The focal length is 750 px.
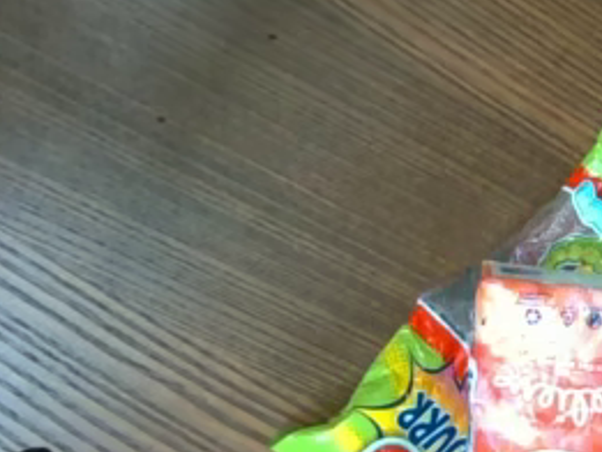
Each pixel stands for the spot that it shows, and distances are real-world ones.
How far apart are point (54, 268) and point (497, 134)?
0.156 m

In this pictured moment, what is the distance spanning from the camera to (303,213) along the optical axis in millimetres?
259

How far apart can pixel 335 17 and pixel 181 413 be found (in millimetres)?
147

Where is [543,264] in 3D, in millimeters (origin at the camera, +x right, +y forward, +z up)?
(74, 220, -12)

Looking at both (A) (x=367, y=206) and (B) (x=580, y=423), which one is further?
(A) (x=367, y=206)

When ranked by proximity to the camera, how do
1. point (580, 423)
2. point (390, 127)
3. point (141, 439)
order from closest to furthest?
point (580, 423) < point (390, 127) < point (141, 439)

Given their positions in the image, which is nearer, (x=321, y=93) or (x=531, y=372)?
(x=531, y=372)

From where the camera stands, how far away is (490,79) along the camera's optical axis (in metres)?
0.244

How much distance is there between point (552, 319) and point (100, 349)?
0.157 meters

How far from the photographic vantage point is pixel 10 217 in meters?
0.272

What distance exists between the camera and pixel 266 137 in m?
0.256

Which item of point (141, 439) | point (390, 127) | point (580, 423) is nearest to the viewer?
point (580, 423)

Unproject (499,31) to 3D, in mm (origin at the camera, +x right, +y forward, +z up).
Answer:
(66, 241, 65)

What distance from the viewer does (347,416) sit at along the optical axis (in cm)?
24.3

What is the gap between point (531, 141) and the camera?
9.65 inches

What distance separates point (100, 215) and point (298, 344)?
0.260 ft

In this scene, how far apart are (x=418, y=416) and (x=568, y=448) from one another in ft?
0.174

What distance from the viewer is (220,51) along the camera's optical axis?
254 mm

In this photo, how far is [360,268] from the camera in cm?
25.9

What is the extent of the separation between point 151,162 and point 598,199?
0.146 metres

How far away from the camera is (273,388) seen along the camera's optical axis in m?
0.269

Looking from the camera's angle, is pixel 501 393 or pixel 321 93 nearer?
pixel 501 393

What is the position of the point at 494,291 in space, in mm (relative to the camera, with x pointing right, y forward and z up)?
(54, 205, -19)
